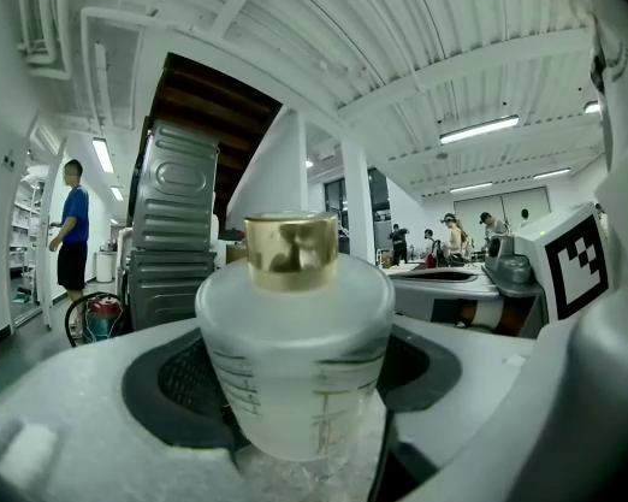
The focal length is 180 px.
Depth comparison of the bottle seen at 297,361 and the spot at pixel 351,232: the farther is the spot at pixel 351,232.
